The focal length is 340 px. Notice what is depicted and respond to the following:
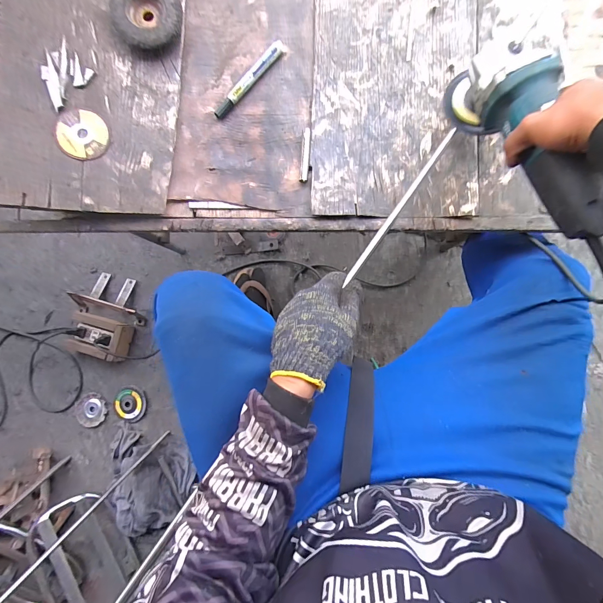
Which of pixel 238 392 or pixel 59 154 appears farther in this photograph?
pixel 59 154

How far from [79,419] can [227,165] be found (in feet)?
2.533

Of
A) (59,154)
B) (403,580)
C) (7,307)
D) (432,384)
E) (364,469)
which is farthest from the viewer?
(7,307)

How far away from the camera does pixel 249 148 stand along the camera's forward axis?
498mm

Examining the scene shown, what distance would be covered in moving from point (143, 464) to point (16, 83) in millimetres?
741

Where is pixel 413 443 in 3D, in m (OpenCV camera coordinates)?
(0.127, 0.162, 0.388)

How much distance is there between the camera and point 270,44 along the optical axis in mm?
499

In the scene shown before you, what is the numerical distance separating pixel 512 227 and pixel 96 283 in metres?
0.918

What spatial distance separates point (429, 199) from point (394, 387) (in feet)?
0.877

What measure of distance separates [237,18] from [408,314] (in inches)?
26.66

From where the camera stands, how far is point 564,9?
476 mm

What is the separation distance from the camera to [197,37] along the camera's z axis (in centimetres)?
49.3

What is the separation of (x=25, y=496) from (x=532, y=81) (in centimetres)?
113.6

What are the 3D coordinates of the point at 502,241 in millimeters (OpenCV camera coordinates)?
(367, -110, 622)

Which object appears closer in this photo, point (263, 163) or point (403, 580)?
point (403, 580)

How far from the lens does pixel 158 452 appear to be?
806 millimetres

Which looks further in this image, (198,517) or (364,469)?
(364,469)

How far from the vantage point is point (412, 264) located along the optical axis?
861 mm

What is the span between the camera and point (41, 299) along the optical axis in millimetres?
867

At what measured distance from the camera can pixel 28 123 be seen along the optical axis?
0.456 m

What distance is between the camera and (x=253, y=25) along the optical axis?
0.498 m

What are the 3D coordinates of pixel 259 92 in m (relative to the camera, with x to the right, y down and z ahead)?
(-0.062, -0.307, 0.500)

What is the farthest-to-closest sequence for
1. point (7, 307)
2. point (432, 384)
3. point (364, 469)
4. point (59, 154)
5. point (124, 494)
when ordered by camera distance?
point (7, 307) → point (124, 494) → point (59, 154) → point (432, 384) → point (364, 469)
